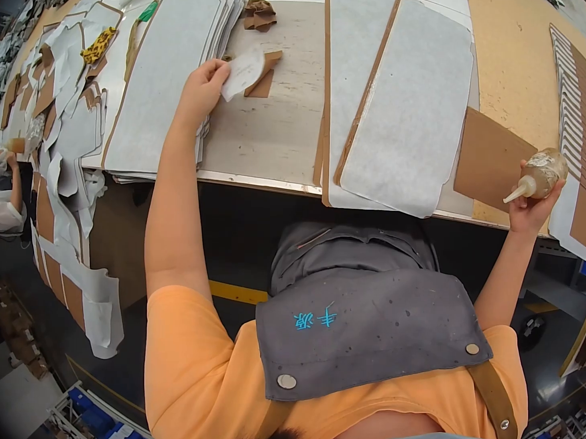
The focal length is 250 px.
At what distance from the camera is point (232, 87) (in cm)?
29.9

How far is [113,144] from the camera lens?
14.26 inches

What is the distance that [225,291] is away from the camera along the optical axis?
1.64 meters

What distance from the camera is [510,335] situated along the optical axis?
20.7 centimetres

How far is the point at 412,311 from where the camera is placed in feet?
0.72

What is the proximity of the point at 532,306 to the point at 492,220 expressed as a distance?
1.11 m

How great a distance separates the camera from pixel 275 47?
0.36 m

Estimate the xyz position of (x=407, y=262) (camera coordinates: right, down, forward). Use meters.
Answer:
(0.189, 0.073, 0.376)

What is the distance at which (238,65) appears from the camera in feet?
0.98

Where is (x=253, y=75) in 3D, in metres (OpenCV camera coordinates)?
(-0.053, -0.180, 0.272)

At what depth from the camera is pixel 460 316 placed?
0.21 metres

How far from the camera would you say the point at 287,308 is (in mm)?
222

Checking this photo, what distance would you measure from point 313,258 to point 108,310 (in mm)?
678

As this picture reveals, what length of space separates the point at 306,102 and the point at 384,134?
135 millimetres

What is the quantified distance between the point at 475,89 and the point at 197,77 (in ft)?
1.53

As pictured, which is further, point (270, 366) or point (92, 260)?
point (92, 260)

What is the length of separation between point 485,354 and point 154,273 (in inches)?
14.98

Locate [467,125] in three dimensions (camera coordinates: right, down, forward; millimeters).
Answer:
(298, -164, 327)

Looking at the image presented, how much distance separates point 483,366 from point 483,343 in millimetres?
25
